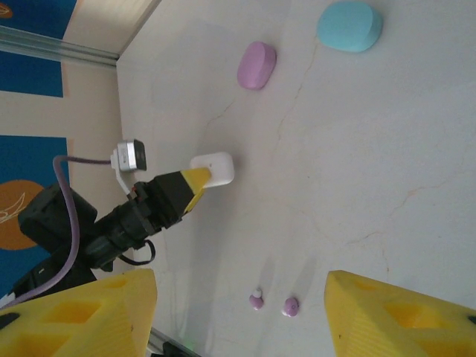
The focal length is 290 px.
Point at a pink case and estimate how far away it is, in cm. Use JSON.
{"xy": [258, 61], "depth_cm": 35.6}
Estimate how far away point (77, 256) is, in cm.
35.5
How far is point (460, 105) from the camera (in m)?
0.225
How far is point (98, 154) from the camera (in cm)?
80.7
